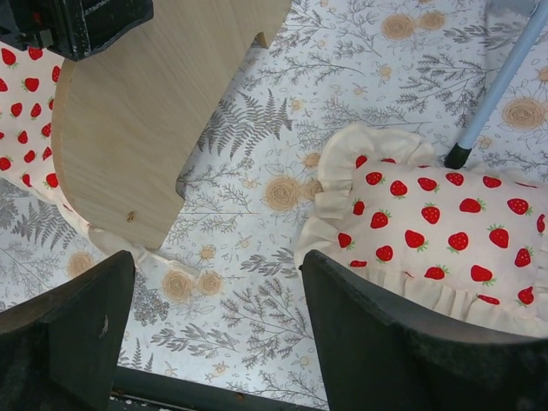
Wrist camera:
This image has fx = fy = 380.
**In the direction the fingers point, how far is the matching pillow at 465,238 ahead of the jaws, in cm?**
Approximately 11.9 centimetres.

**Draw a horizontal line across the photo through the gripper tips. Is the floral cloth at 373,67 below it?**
No.

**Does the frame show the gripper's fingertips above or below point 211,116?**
Below.

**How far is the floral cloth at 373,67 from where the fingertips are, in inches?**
approx 17.0 inches

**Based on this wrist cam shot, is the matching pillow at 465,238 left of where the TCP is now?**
No.

